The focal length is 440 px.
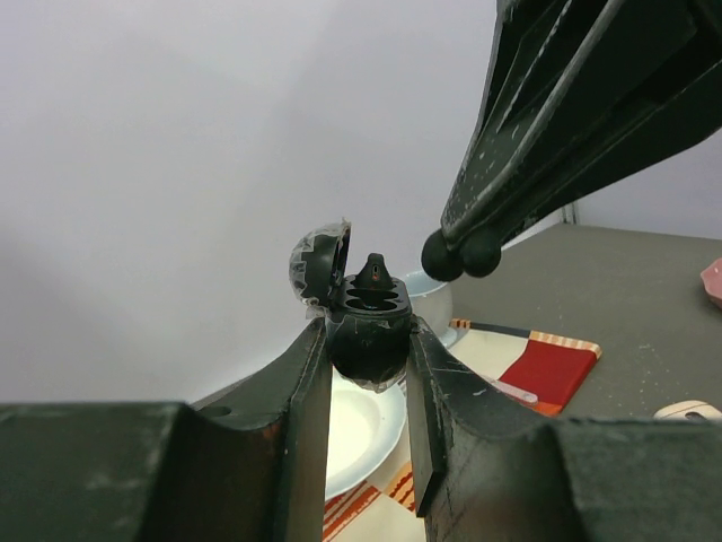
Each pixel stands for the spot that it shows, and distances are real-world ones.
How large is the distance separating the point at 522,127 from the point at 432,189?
72.8 cm

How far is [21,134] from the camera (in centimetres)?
55.0

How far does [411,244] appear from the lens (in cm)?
84.1

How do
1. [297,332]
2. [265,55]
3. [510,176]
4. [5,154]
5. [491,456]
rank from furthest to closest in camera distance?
[297,332] → [265,55] → [5,154] → [510,176] → [491,456]

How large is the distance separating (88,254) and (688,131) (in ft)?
2.23

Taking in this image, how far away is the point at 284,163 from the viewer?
2.321 feet

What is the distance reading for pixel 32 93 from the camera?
546 mm

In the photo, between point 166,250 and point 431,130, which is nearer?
point 166,250

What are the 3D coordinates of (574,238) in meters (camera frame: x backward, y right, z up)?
(-0.861, 0.408, 0.065)

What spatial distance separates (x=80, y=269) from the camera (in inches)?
23.81

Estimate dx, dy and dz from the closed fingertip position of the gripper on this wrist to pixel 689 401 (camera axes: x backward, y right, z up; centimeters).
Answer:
(-25.6, 29.9, -10.1)

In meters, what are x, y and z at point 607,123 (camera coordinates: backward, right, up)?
(-0.116, 0.064, 0.039)

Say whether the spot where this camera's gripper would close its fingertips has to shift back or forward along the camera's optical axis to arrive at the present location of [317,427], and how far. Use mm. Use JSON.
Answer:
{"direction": "back", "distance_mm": 51}

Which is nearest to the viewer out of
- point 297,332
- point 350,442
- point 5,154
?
point 350,442

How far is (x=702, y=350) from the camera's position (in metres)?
0.48

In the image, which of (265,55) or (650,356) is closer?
(650,356)

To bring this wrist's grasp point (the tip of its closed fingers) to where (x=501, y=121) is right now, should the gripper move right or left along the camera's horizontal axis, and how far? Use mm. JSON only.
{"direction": "right", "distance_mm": 40}

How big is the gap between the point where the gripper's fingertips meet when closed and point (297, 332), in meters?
0.63

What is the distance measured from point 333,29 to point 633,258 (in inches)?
24.21

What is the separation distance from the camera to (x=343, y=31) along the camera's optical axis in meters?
0.71

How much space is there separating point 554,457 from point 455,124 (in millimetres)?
872

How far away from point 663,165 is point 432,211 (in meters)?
0.43

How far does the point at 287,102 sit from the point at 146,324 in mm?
403

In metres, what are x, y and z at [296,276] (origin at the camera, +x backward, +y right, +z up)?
(-0.118, -0.019, -0.001)

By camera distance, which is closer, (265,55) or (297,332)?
(265,55)

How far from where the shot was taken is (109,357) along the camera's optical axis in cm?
64.0

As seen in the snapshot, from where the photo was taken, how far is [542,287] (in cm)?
71.6
